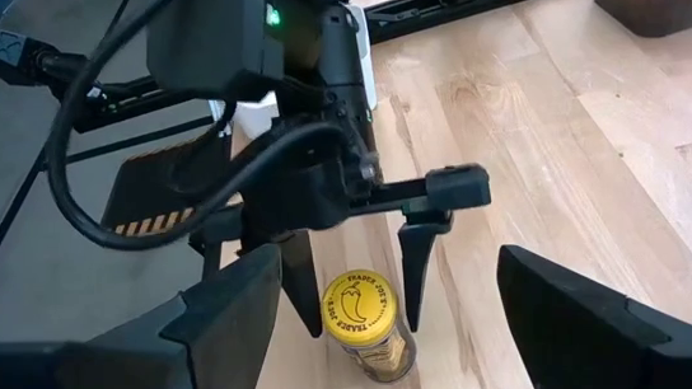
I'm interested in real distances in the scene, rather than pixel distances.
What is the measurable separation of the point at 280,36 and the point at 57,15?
4.226 m

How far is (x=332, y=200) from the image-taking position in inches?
7.46

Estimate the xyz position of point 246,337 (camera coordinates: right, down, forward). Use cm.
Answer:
(-1.9, 2.7, 7.9)

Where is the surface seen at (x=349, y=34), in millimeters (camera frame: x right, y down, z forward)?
(2, -95, 244)

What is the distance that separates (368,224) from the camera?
42.4 centimetres

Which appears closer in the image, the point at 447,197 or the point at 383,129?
the point at 447,197

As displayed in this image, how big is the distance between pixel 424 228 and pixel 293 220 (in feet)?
0.258

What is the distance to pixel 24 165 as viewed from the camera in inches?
85.23

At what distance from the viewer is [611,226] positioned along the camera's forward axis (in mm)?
356

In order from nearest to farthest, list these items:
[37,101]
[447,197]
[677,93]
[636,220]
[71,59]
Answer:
[447,197] < [636,220] < [677,93] < [71,59] < [37,101]

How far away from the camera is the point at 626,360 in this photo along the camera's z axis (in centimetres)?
6.4

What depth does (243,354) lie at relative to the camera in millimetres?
78

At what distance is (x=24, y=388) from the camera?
3.6 centimetres

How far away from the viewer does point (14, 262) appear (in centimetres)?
171.2

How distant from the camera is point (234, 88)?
0.571 ft

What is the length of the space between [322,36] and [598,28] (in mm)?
456

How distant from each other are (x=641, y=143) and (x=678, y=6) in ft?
0.579

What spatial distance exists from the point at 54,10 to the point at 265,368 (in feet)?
14.116

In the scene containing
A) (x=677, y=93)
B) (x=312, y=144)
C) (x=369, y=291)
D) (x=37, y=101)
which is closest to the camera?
(x=312, y=144)

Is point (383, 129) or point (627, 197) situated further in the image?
point (383, 129)

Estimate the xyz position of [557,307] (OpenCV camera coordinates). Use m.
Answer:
(0.042, 0.022, 0.080)

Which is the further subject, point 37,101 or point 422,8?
point 37,101

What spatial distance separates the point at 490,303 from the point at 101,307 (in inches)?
59.75
